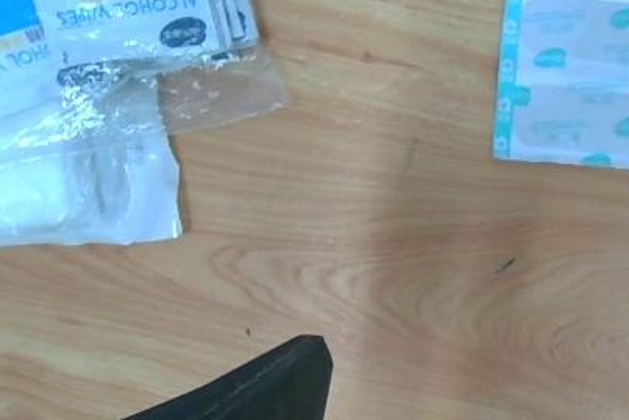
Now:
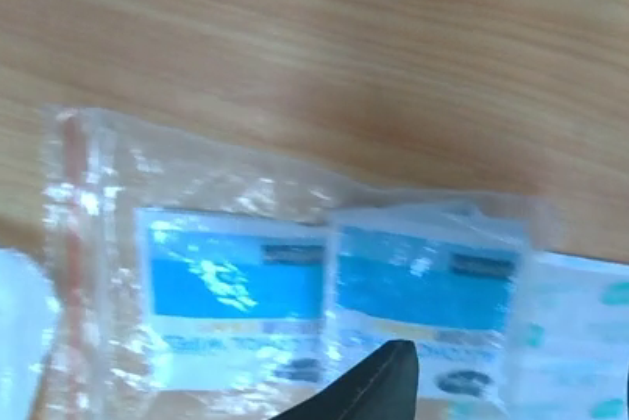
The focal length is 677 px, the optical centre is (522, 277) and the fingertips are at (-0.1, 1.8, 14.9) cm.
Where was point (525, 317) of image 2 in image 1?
[550, 42]
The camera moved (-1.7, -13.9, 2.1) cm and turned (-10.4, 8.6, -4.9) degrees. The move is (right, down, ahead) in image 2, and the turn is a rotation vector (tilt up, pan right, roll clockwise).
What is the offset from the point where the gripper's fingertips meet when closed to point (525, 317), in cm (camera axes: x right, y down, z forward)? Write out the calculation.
Match in image 1: (550, 42)
Lens distortion: small
Corrected for the turn = (550, 42) rotated by (10.4, -8.6, 4.9) degrees = (473, -109)
Shift in y = -109 − 317 = -426 px
Pixels from centre = -109 − 277 = -386 px
Depth = (focal length × move down − pixels from centre × move ahead) / shift = (677 × (-13.9) − (-386) × 2.1) / (-426) = (-9410.3 − (-810.6)) / (-426) = -8599.7 / (-426) = 20.2 cm
Right of the camera = (x − centre x) × depth / focal length = (525 − 522) × 20.2 / 677 = 0.1 cm
Down from the camera = (y − centre y) × depth / focal length = (317 − 277) × 20.2 / 677 = 1.2 cm
From the fingertips = (right, down, depth) − fingertips = (0.1, 1.2, 20.2) − (-0.1, 1.8, 14.9) = (0.2, -0.6, 5.3) cm
Would closing now pinch that exact spot? no
